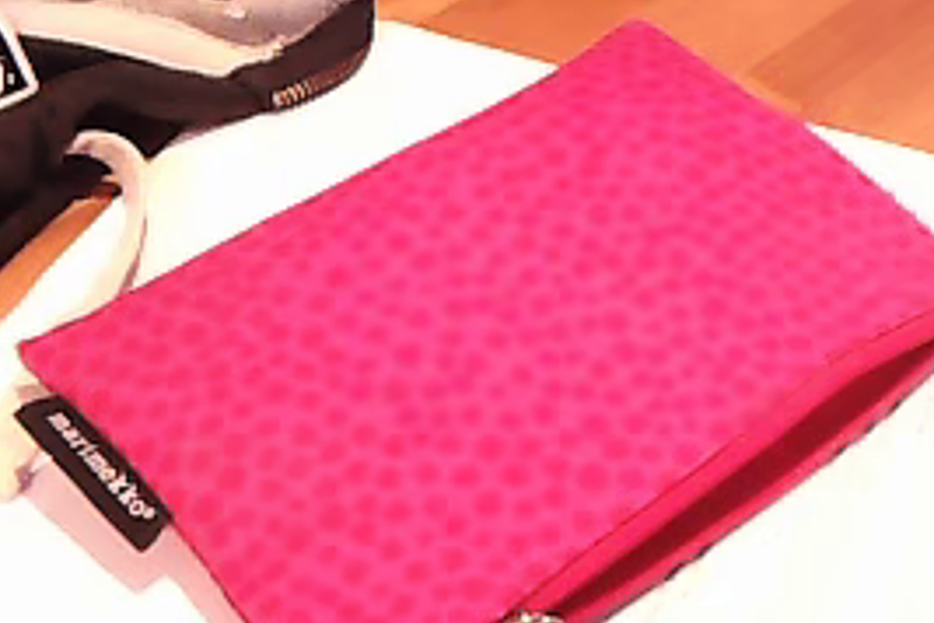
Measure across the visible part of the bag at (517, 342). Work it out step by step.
True size ≈ 12.7 cm
Endpoints: (376, 169), (690, 554)
Size in the image = √((690 - 376)² + (554 - 169)²) = 497 px
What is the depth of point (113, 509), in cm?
35.5
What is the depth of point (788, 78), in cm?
49.6
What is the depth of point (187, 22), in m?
0.495
